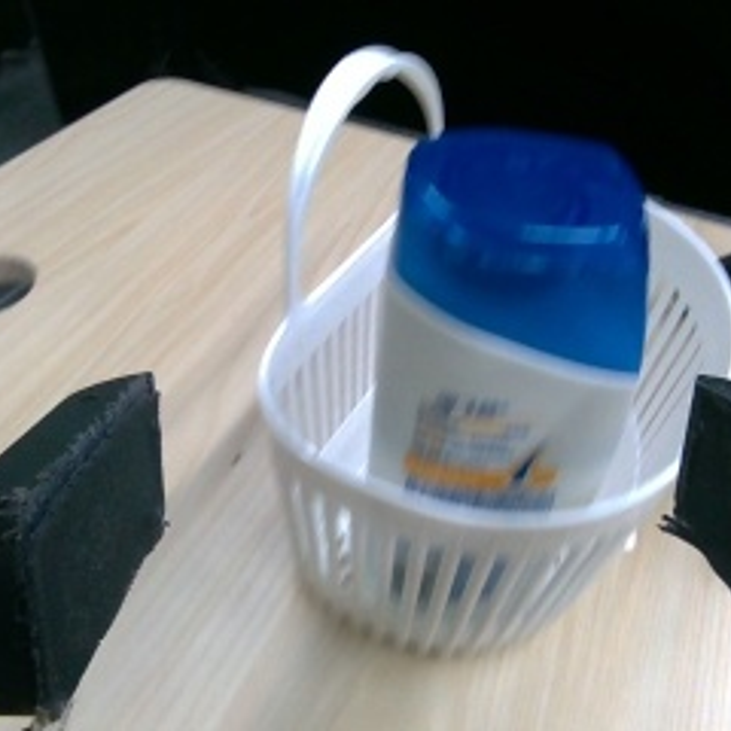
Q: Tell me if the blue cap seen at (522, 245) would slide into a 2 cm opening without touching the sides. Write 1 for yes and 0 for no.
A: 0
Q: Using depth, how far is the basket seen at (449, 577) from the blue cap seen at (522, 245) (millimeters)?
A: A straight line from the basket seen at (449, 577) to the blue cap seen at (522, 245) would be 97 mm long.
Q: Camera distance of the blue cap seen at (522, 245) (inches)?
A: The blue cap seen at (522, 245) lies at roughly 4.4 in from the camera.
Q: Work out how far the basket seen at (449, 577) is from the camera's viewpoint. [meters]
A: From where the picture was taken, the basket seen at (449, 577) is about 0.171 m away.
